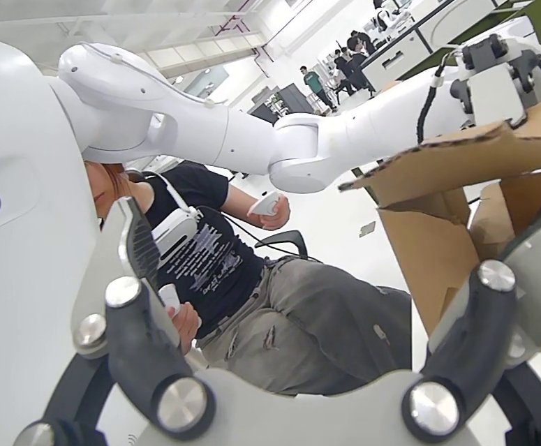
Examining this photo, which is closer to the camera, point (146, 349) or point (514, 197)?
point (146, 349)

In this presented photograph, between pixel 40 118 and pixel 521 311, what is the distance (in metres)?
0.337

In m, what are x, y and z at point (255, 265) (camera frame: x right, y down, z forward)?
(-0.049, 0.116, 0.946)

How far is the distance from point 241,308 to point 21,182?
695 mm

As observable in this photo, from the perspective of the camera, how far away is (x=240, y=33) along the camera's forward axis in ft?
18.604

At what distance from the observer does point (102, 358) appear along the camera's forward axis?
8.2cm

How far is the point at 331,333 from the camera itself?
2.258 feet

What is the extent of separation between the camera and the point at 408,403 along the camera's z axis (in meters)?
0.059

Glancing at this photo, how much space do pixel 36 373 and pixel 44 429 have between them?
24.0 centimetres

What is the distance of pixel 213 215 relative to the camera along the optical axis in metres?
0.888

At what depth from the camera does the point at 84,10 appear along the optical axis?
426.6 cm

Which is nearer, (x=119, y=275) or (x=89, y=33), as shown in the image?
(x=119, y=275)

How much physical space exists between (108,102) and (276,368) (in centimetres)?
64.4

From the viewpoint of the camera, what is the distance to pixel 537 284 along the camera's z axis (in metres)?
0.072

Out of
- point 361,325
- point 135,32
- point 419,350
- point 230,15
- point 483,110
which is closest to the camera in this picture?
point 483,110

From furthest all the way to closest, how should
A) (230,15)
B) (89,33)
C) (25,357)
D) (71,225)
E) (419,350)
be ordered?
(230,15)
(89,33)
(419,350)
(71,225)
(25,357)

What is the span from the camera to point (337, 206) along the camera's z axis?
3.025m

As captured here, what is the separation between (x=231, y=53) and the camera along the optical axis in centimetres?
559.8

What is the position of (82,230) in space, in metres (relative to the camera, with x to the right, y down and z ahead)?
(-0.157, 0.006, 0.303)

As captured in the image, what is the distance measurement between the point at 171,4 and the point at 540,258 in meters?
6.363

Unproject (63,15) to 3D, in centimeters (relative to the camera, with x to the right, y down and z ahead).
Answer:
(-262.9, -258.4, 414.5)

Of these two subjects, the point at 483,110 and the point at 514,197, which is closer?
the point at 514,197

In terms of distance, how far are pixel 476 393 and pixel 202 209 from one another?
841 millimetres
